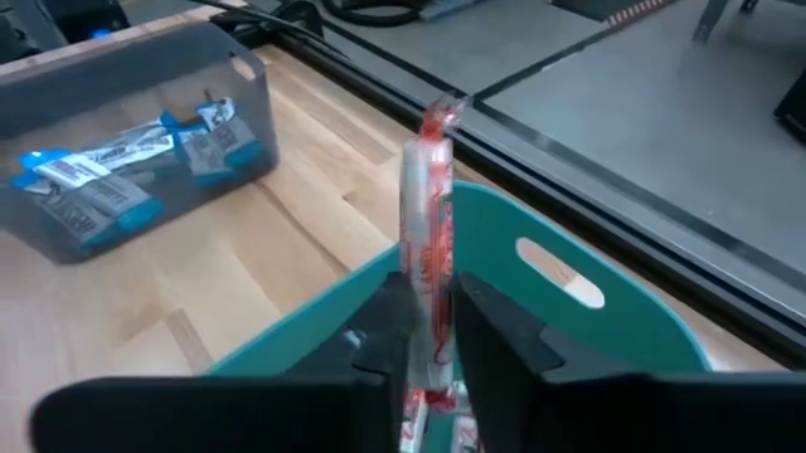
Q1. How far in front of the end effector tip, along its axis, is the teal tray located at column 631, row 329? Round it. Say it as you would aloud.
A1. Four centimetres.

Q2. Estimate the sideways and vertical offset of the teal tray from the gripper's line of sight. Round it. Say it as you would aloud.
A2. Right: eight centimetres, then down: four centimetres.

